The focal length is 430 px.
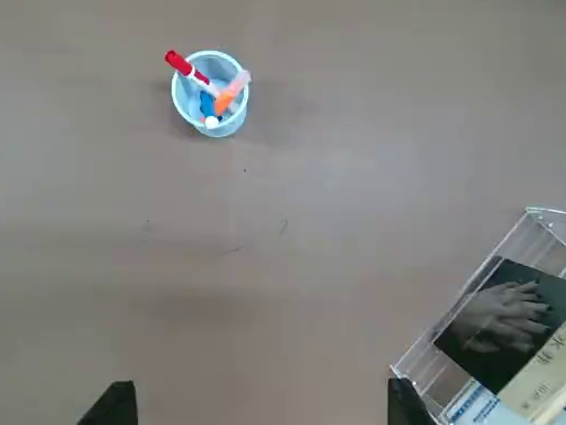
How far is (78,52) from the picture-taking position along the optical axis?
598 mm

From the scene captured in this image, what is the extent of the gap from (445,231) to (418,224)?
4.1 cm

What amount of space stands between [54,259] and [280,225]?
32.3cm

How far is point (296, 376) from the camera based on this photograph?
0.617 m

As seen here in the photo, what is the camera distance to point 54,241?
0.601 meters

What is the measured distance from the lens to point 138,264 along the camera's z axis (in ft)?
1.986

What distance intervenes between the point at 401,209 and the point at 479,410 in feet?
0.919

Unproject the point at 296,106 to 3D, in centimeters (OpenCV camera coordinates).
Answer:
(1.9, -14.9, 61.0)

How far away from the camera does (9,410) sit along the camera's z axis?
60.3 centimetres

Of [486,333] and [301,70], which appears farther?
[301,70]

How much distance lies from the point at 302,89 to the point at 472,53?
0.823 feet

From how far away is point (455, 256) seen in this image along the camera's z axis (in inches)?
24.49

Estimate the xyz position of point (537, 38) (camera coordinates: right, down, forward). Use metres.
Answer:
(0.368, -0.252, 0.619)

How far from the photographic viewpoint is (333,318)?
61.7 centimetres

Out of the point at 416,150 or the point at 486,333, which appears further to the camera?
the point at 416,150

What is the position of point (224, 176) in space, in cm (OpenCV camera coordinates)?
(-8.2, -5.1, 60.8)

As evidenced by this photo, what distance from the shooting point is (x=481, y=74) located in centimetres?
61.8

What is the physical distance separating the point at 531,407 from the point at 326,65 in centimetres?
48.9

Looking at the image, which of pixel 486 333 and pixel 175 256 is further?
pixel 175 256

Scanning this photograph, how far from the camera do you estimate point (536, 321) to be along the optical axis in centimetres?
49.5

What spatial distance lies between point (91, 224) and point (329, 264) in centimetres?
34.2
